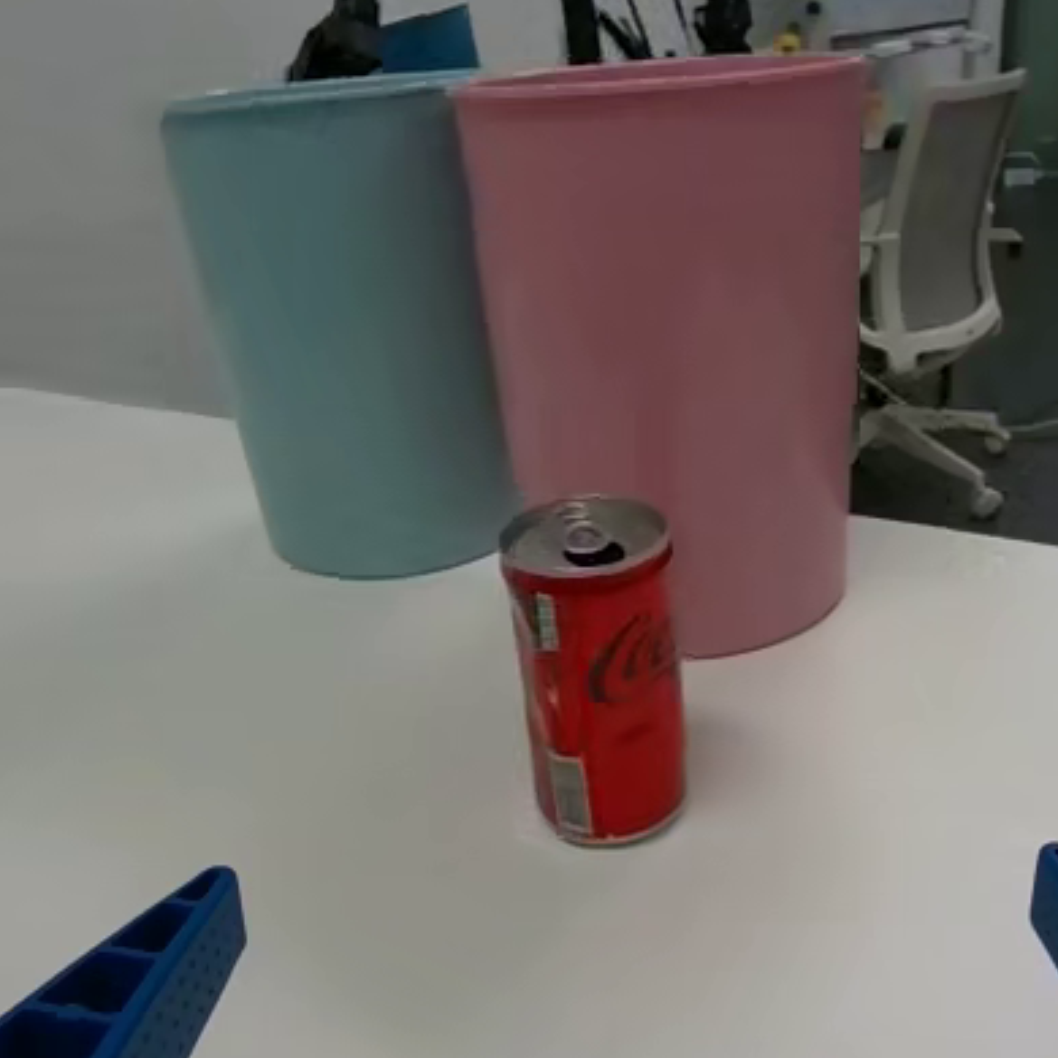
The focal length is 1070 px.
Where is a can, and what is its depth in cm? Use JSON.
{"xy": [595, 706], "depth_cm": 31.9}
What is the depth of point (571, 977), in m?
0.30
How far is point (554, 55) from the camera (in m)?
2.52
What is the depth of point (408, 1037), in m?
0.29
